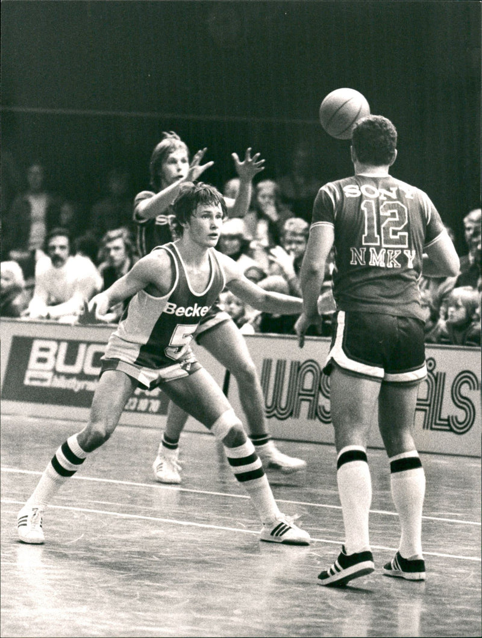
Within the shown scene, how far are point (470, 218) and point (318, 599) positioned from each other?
7055 mm

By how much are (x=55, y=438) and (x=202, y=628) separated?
6751 millimetres

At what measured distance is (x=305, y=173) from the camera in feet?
49.8

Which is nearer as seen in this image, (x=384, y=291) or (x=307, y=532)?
(x=384, y=291)

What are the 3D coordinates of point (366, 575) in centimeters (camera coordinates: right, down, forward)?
(60, 123, 527)

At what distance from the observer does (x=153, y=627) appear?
4332 millimetres

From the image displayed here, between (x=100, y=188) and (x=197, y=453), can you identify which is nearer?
(x=197, y=453)

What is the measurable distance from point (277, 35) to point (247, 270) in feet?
18.3

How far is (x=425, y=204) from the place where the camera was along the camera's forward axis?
548 cm

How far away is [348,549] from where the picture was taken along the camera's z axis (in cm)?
512

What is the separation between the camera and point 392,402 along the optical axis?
534 cm

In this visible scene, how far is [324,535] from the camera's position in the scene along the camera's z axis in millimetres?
6637

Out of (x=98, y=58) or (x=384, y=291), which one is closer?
(x=384, y=291)

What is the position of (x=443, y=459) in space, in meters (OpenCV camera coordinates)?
(1.98, 1.37, 10.72)

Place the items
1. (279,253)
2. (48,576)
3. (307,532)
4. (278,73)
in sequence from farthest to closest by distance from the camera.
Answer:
(278,73)
(279,253)
(307,532)
(48,576)

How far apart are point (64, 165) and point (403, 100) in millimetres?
5908

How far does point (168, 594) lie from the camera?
4922 millimetres

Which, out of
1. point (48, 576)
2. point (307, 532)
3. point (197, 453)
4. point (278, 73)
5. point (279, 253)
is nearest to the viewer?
point (48, 576)

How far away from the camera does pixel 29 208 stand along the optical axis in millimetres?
17391

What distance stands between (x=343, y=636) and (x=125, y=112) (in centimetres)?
1457

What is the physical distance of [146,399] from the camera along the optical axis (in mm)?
12633

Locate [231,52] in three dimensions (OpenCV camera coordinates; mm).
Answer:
(-154, -4147, 17047)

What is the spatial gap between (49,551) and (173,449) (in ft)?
9.35
